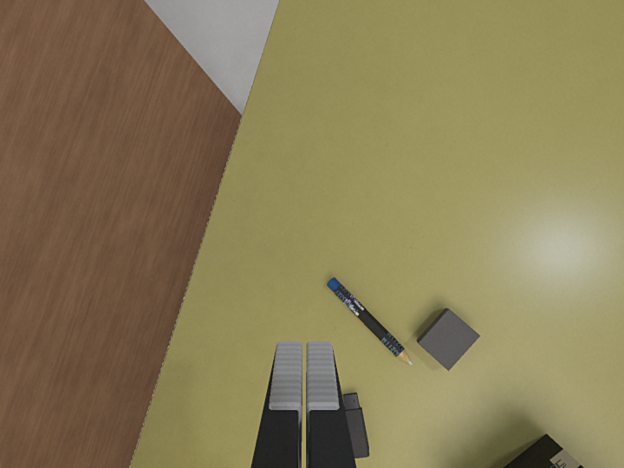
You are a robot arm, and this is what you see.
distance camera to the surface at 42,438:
708 millimeters
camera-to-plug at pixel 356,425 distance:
326 millimeters
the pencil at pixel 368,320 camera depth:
336 millimeters
